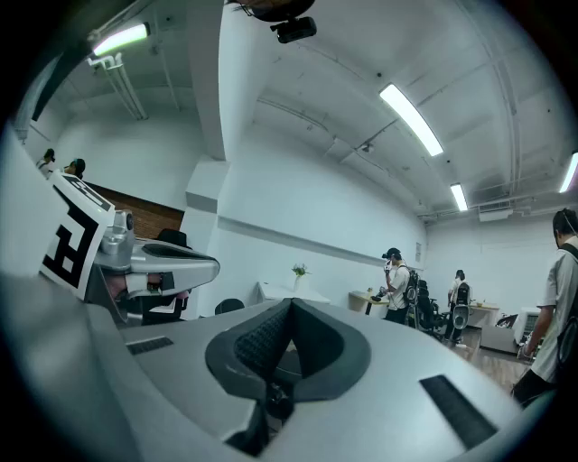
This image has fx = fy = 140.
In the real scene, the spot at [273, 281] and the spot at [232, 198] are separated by 1.22 metres, point to point.
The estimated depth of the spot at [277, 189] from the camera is 1.82 metres.
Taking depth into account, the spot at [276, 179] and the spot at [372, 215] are 1.88 metres apart.
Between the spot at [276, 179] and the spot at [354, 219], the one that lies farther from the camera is the spot at [354, 219].
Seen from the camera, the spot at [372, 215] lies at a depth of 2.35 metres.
